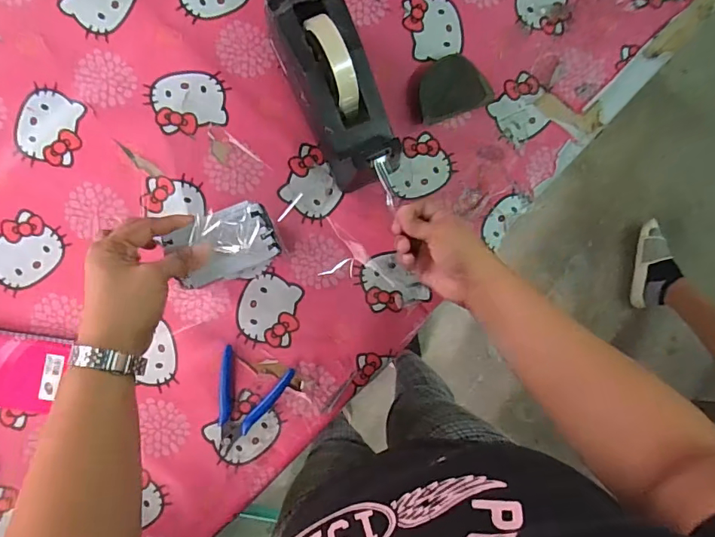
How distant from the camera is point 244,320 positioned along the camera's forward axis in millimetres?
546

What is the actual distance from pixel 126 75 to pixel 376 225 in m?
0.333

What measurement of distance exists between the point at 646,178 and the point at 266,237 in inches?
45.22

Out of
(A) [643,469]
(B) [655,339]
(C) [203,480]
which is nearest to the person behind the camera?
(A) [643,469]

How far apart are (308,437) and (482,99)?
449mm

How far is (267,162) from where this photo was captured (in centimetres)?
54.5

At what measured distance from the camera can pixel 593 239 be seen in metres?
1.301

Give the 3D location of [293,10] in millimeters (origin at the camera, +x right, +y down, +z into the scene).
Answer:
(-63, -254, 459)

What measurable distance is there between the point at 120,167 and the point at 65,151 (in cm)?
6.1

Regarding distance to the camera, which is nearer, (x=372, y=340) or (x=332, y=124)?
(x=332, y=124)

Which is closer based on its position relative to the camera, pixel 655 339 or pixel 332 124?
pixel 332 124

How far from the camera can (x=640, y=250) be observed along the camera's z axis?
124.0cm

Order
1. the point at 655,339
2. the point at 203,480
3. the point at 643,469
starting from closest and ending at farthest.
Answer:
the point at 643,469, the point at 203,480, the point at 655,339

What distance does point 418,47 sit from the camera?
564 millimetres

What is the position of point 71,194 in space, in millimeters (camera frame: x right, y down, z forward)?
(-322, -83, 524)

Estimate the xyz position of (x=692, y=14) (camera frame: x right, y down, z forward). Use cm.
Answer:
(42.1, -31.9, 58.6)

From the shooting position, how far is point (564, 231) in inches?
52.38

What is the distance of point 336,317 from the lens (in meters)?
0.557

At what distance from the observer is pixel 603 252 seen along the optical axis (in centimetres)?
129.7

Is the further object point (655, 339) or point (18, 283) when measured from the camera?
point (655, 339)

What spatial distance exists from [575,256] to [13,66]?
4.300 ft

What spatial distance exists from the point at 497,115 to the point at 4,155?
1.870ft

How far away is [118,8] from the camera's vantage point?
52.6 cm
